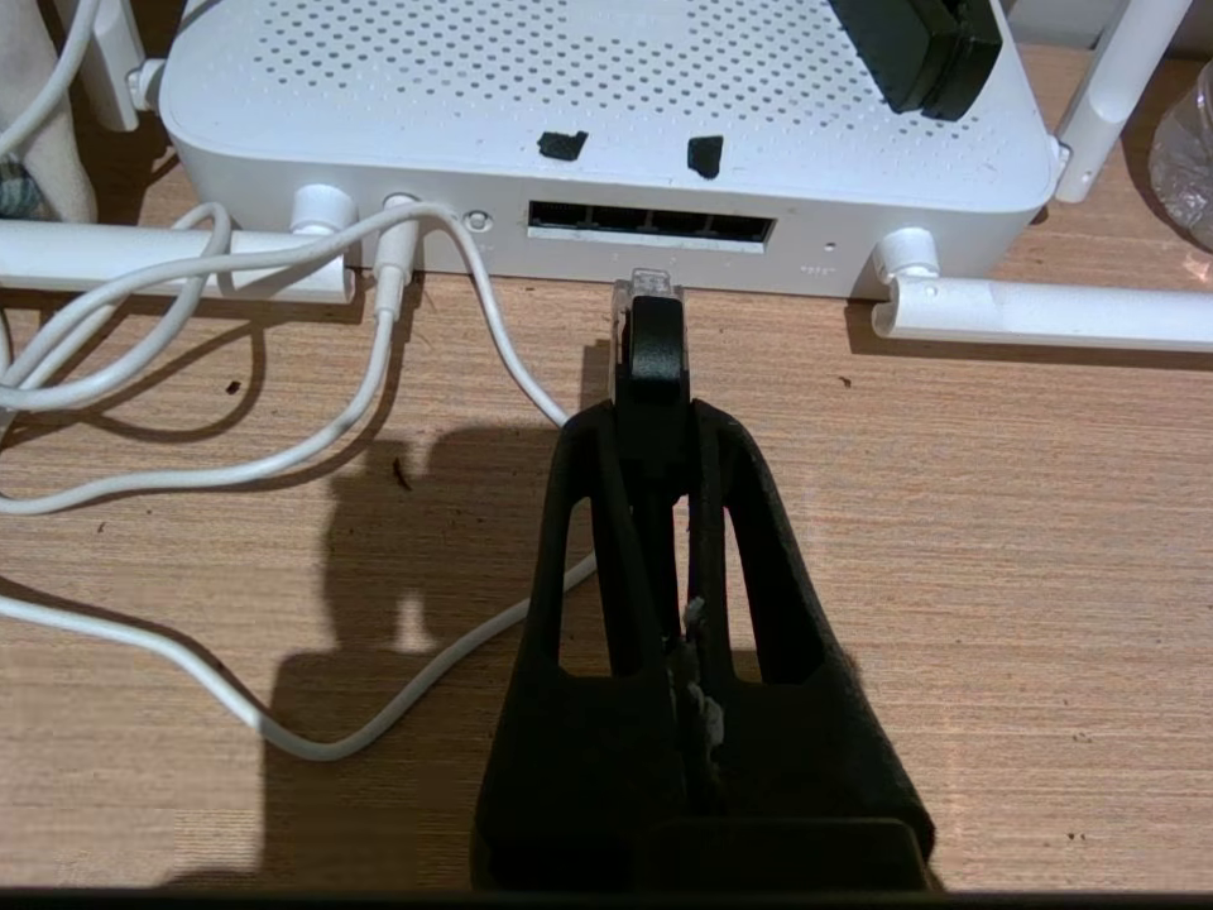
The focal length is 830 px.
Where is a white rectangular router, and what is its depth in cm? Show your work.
Position in the image: (379, 99)
Opposite edges: (177, 148), (1059, 148)
Size in pixels = 1059 - 177 = 882 px
Real size ≈ 19.4 cm
Depth = focal length × real size / size in pixels = 830 × 19.4 / 882 = 18.3 cm
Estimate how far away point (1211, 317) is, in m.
0.181
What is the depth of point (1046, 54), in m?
0.262
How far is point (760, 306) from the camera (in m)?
0.203
